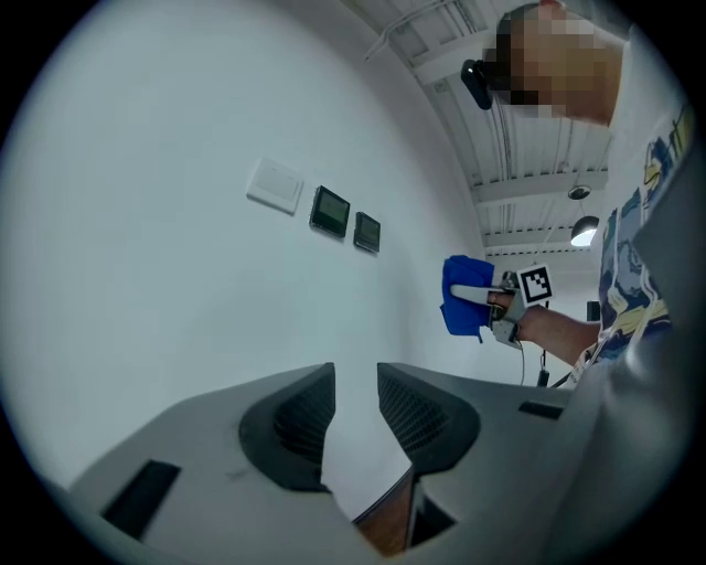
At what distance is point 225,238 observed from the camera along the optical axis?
7.94 inches

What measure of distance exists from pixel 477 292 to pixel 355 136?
0.517 metres

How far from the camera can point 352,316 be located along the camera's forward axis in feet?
1.211

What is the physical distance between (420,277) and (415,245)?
0.127 meters

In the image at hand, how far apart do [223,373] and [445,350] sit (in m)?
1.009

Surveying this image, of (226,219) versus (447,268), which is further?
(447,268)

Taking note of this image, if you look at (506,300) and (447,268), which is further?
(447,268)

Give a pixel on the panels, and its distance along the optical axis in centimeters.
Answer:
[330,210], 32.2 centimeters

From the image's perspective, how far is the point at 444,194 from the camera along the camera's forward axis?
982 millimetres

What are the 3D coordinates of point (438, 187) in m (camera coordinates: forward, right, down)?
(0.904, 0.534, -0.601)

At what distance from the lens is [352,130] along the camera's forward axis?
15.24 inches

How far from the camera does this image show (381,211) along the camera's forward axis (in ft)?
1.521

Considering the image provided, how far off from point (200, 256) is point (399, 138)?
85.2cm

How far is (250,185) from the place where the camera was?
0.717 feet

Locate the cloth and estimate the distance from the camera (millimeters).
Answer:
(468, 317), 272 millimeters

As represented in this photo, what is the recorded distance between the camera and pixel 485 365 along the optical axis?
156.1 centimetres

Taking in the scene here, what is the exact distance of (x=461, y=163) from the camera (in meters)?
1.677

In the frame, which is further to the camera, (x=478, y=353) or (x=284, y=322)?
(x=478, y=353)

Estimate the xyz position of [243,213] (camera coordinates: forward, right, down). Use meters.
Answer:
(0.218, -0.170, -0.105)
